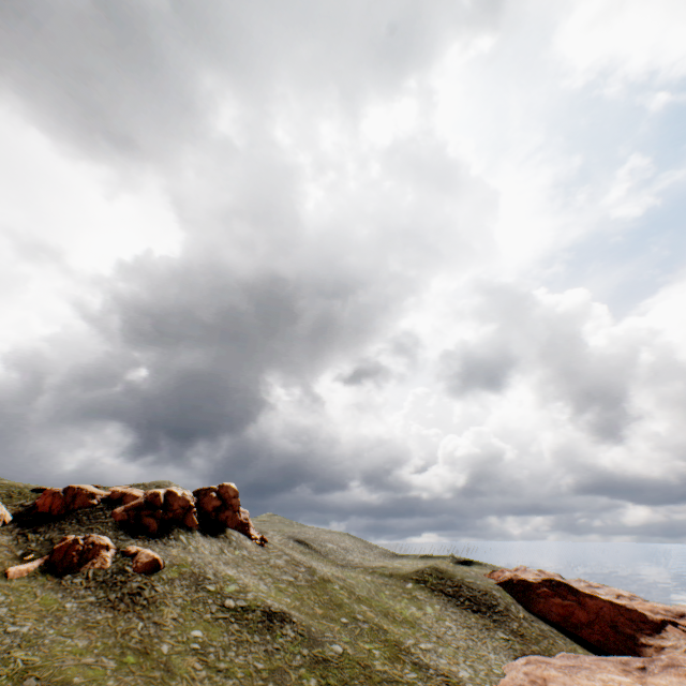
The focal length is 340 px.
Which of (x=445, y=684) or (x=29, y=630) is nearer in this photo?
(x=29, y=630)

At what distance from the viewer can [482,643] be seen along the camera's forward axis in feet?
148

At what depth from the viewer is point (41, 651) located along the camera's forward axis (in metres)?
26.8

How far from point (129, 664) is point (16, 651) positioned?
8.18 m

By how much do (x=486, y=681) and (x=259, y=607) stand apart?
25.5 m

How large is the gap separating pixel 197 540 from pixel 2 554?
21.0m

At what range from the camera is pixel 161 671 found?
28031mm

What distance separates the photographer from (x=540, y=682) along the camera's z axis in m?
37.8

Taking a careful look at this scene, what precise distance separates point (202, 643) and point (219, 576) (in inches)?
435

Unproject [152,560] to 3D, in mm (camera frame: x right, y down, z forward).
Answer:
(-22118, 25233, 39875)

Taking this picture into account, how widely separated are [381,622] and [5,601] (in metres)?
39.8

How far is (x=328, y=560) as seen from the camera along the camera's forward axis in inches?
2805

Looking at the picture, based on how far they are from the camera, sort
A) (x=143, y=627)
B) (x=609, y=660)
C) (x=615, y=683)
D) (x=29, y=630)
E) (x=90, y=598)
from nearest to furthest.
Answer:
1. (x=29, y=630)
2. (x=143, y=627)
3. (x=90, y=598)
4. (x=615, y=683)
5. (x=609, y=660)

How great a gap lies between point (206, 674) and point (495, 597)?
47175 millimetres

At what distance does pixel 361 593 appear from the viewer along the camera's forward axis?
52.5 m

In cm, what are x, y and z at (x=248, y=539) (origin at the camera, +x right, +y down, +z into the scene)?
(-1584, 3285, 5728)

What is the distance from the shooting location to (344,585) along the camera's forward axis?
5247 centimetres

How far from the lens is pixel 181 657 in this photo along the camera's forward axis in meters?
30.1

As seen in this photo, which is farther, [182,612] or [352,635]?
[352,635]

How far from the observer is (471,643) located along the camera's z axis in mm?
44438

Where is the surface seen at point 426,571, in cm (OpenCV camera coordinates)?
(1492, 4112, 6162)

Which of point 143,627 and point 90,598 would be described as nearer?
point 143,627

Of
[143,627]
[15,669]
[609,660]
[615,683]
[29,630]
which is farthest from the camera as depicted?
[609,660]
